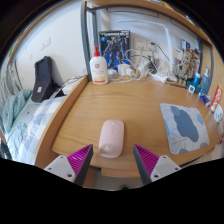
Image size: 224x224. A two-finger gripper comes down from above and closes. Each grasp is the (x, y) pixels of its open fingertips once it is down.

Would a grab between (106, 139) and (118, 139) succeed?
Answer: No

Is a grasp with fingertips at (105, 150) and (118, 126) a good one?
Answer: No

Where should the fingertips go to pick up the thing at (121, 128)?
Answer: [[97, 137], [127, 138]]

